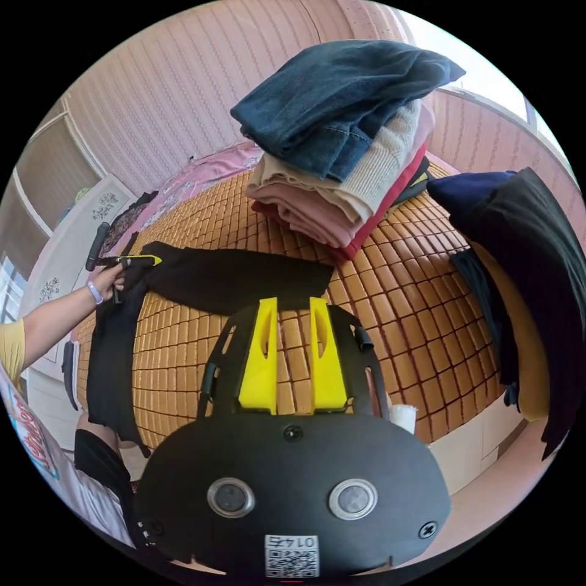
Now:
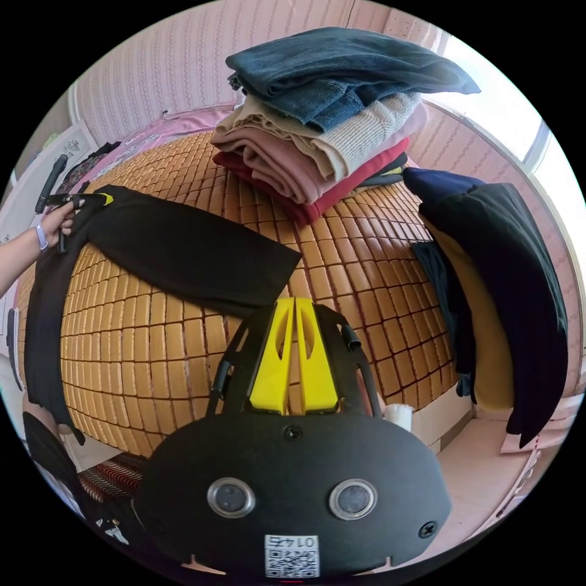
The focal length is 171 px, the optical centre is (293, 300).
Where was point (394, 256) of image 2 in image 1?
[434, 274]
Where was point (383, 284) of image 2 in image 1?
[424, 305]
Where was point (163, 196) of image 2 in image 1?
[215, 247]
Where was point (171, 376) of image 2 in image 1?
hidden
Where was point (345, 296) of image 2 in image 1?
[390, 323]
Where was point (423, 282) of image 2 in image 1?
[465, 295]
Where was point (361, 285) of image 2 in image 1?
[403, 311]
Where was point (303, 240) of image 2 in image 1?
[346, 274]
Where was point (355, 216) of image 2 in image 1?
[391, 240]
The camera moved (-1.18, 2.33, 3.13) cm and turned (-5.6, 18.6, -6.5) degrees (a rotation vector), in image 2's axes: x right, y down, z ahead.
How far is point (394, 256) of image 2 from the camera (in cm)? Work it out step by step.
Match in image 1: (434, 274)
Lens distortion: too large to triangulate
Estimated depth ≈ 22.7 cm
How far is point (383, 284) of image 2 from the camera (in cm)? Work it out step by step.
Match in image 1: (424, 305)
Lens distortion: too large to triangulate
Estimated depth ≈ 20.5 cm
